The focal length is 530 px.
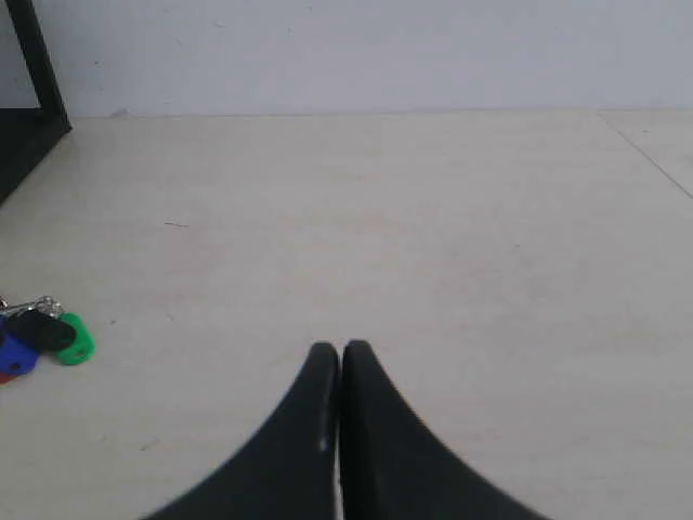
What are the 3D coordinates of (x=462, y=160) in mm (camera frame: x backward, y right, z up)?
(-568, 125, 82)

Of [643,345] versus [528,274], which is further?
[528,274]

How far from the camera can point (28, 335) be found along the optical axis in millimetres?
339

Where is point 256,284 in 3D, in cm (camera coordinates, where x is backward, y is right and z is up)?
(-40.5, -6.8, -3.5)

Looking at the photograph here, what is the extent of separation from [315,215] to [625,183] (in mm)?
307

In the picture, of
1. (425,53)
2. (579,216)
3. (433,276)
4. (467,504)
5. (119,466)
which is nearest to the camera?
(467,504)

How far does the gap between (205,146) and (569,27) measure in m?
0.44

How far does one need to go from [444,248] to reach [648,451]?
0.20 metres

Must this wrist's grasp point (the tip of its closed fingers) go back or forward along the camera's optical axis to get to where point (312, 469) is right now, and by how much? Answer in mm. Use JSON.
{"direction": "back", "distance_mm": 51}

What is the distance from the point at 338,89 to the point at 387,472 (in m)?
0.62

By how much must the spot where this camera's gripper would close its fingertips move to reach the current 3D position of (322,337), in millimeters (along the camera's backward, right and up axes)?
(-239, -15, -35)

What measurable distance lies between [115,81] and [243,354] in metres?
0.44

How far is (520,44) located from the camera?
632 mm

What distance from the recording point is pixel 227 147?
23.45 inches

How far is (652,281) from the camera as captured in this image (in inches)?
16.08

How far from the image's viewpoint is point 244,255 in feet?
1.43

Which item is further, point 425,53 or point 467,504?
point 425,53

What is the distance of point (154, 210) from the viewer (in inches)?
19.31

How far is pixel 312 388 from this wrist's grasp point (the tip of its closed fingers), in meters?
0.03

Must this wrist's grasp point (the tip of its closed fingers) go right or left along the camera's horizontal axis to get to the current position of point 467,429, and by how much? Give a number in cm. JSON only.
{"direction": "right", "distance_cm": 6.9}

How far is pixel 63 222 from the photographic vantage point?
0.47 metres

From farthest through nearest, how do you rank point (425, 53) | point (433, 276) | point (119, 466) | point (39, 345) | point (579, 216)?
point (425, 53) > point (579, 216) > point (433, 276) > point (39, 345) > point (119, 466)

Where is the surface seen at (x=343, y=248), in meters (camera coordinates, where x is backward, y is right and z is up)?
(-0.442, -0.001, -0.009)

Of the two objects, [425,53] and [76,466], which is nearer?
[76,466]

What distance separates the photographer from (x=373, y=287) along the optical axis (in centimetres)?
40.1

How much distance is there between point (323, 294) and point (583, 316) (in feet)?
0.60

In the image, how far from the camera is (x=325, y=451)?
0.07m
